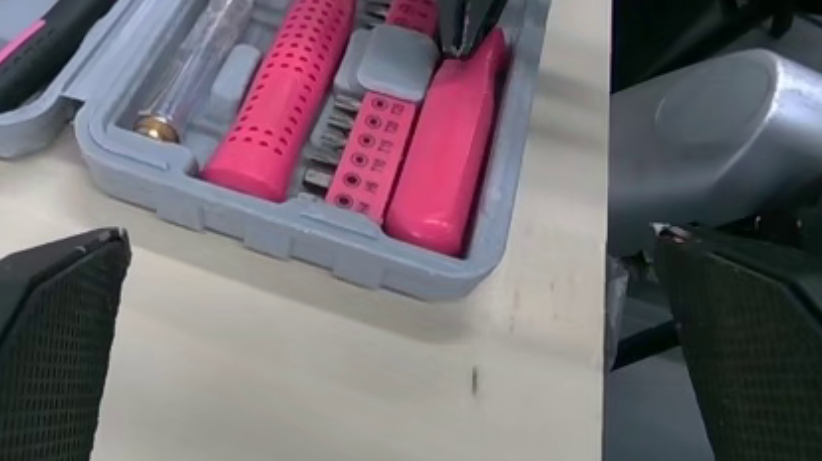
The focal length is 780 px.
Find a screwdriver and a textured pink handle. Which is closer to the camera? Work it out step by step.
Screwdriver: at (217, 32), depth ≈ 24.6 cm
Textured pink handle: at (257, 157), depth ≈ 21.0 cm
Depths: 21.0 < 24.6
Answer: textured pink handle
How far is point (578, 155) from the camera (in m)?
0.257
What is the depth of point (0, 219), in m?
0.211
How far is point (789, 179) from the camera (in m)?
0.354
